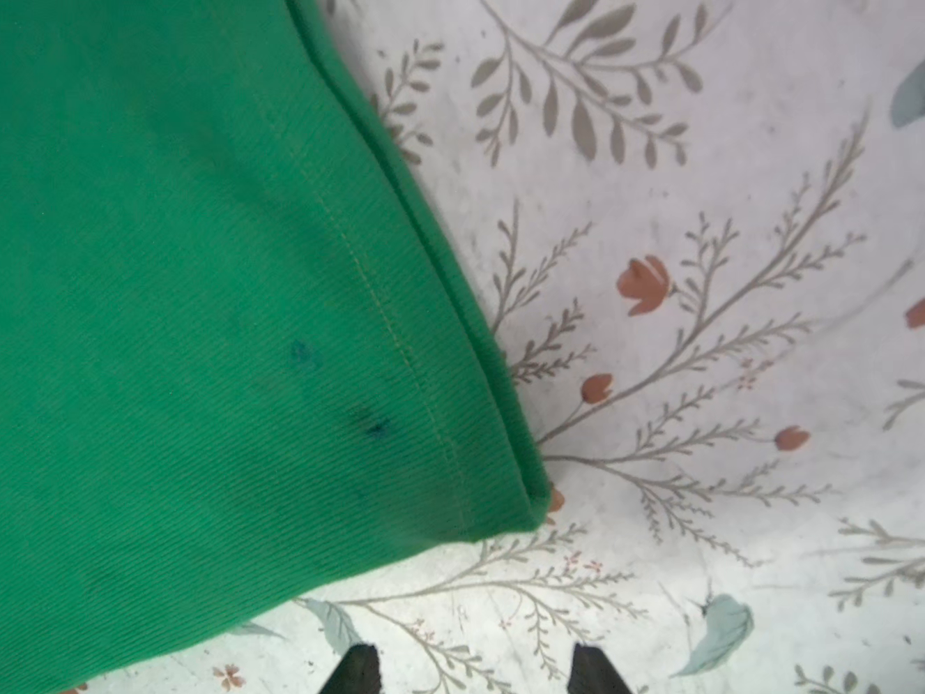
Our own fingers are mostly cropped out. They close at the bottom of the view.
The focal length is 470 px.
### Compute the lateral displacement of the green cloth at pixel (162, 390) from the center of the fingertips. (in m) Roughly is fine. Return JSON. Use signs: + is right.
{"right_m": -0.08}

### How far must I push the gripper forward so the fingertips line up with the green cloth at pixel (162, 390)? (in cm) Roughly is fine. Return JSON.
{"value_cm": 5}

